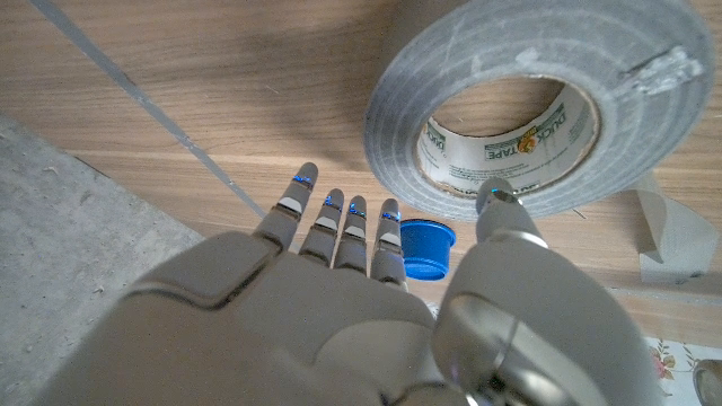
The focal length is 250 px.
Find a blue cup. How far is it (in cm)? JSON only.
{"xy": [426, 236], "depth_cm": 29.4}
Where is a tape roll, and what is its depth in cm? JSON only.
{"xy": [627, 52], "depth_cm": 7.4}
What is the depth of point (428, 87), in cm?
9.6
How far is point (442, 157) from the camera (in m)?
0.16
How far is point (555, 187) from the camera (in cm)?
13.0
